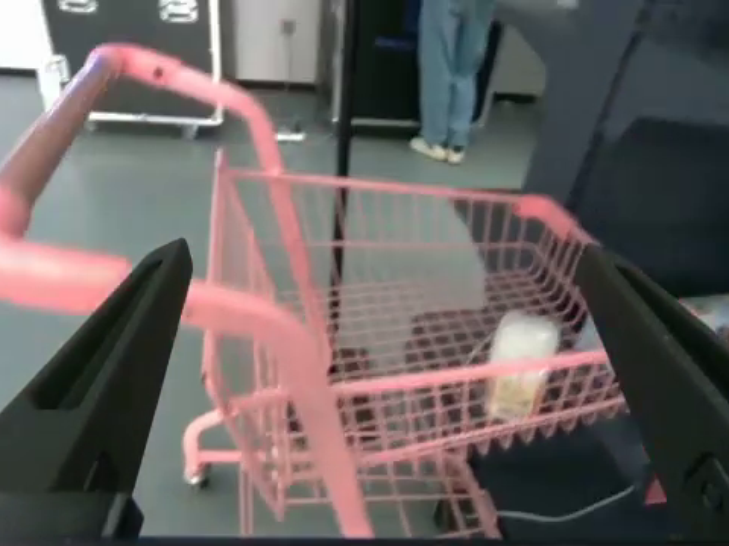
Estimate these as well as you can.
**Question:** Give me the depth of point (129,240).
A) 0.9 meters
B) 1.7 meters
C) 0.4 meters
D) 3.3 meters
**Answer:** B) 1.7 meters

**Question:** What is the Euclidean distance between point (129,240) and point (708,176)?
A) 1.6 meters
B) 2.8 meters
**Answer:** A) 1.6 meters

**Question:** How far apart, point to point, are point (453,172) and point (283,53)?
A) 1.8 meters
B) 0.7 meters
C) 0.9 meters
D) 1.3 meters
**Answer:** D) 1.3 meters

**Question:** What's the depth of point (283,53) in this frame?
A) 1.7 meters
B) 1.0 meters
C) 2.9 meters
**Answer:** C) 2.9 meters

